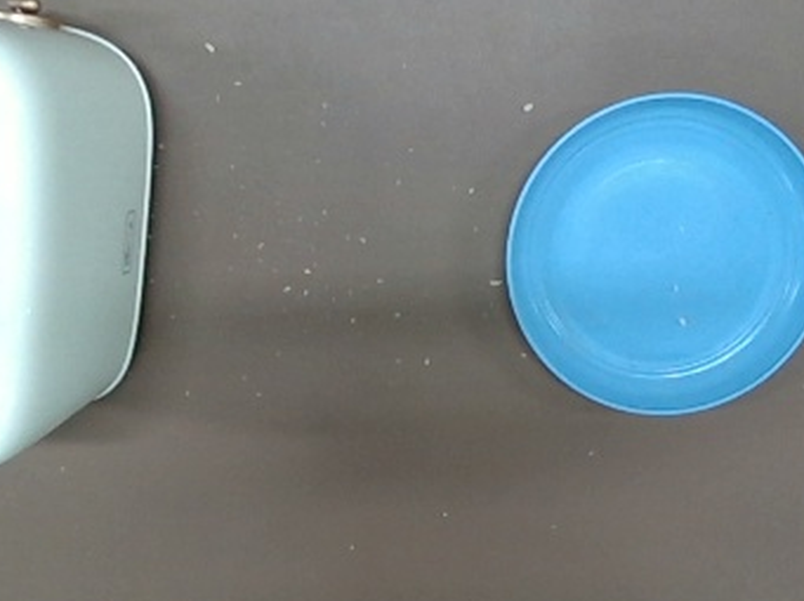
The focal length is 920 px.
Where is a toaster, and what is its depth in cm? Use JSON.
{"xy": [15, 97], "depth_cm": 40.5}
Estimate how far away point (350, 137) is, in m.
0.565
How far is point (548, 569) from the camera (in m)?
0.628
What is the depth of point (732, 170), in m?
0.561
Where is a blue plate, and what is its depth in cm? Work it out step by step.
Location: (670, 227)
Edge pixels: (669, 95), (669, 413)
Span in pixels = 413 - 95 = 318 px
Actual span ≈ 19.8 cm
Distance = focal length × actual span / span in pixels = 920 × 19.8 / 318 = 57.3 cm
